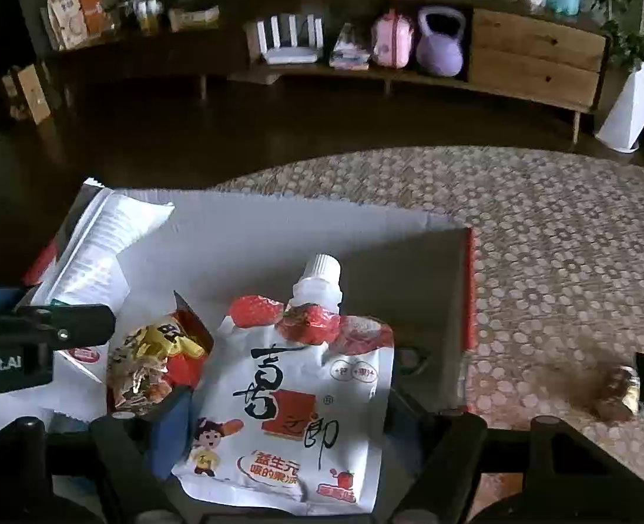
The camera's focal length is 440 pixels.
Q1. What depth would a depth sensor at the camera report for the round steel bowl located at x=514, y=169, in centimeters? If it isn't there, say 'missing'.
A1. missing

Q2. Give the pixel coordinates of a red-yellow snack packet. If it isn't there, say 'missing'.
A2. x=150, y=359

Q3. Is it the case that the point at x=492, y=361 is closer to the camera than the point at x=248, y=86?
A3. Yes

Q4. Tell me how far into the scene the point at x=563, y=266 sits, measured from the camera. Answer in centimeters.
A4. ~38 cm

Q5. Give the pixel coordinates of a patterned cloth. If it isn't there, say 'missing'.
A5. x=586, y=259

